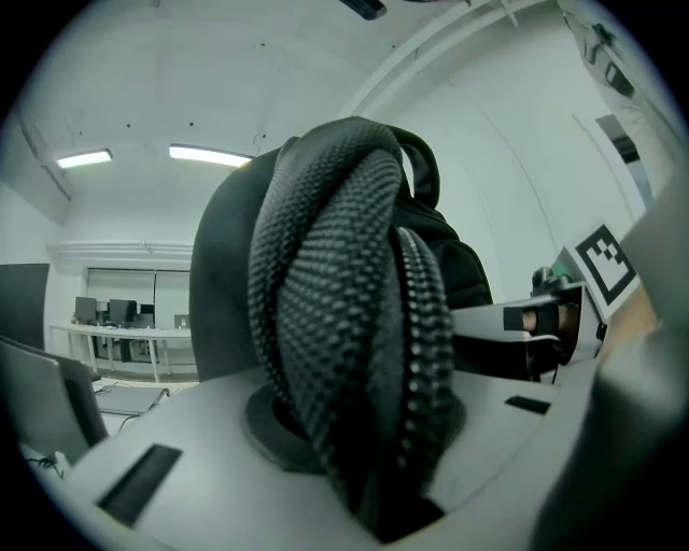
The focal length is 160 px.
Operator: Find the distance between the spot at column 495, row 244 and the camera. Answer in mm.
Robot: 701 mm
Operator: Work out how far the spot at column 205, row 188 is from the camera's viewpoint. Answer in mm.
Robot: 1971 mm
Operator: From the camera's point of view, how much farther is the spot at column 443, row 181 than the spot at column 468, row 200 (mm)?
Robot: 130 mm
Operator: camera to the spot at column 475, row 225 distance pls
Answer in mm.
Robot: 791 mm
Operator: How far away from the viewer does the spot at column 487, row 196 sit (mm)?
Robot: 717 mm
